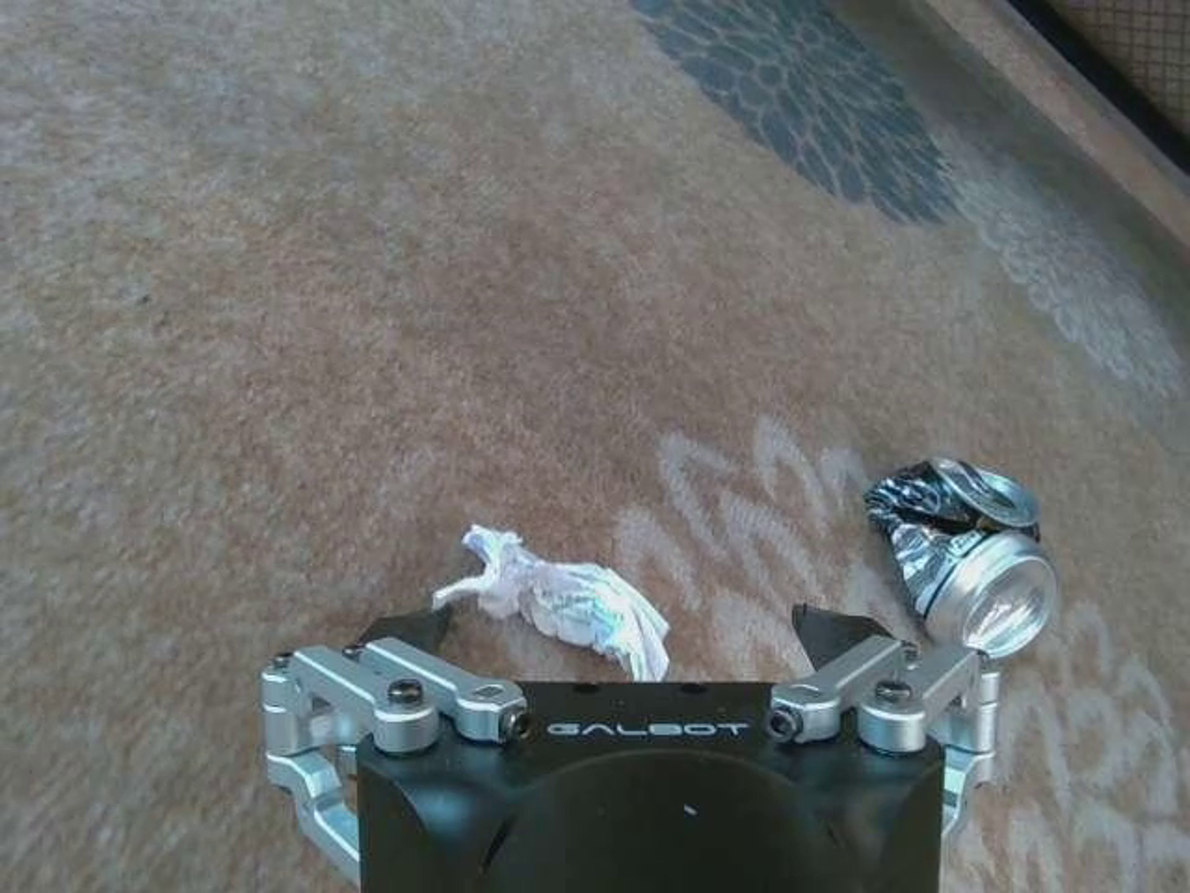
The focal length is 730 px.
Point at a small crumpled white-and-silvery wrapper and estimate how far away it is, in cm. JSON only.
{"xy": [558, 601], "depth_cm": 22.6}
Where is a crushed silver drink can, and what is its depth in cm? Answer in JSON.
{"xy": [969, 549], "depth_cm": 29.7}
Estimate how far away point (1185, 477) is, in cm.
57.8
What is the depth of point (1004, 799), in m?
0.295
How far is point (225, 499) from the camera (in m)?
0.195
